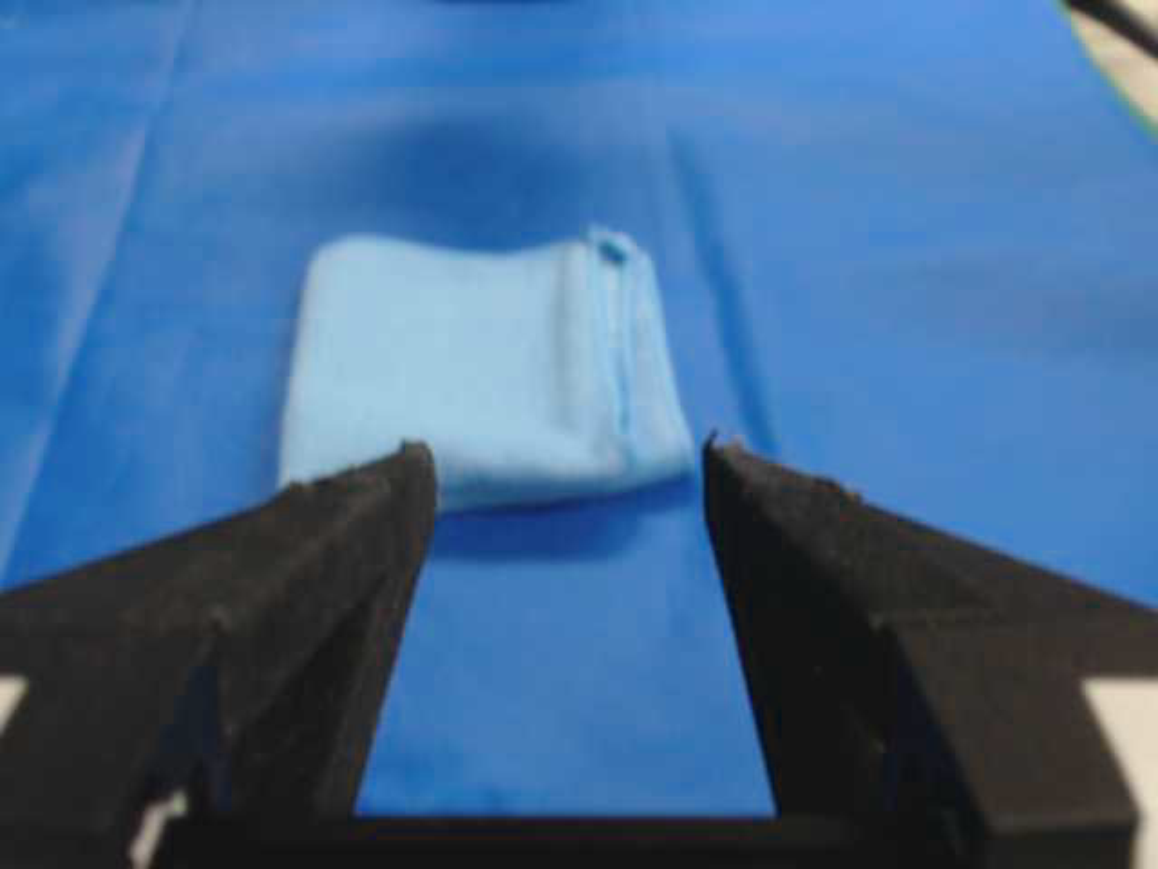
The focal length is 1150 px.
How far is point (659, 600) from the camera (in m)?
0.393
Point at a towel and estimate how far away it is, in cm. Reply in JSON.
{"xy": [474, 372], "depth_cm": 46.0}
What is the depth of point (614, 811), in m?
0.341
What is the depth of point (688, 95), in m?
0.614
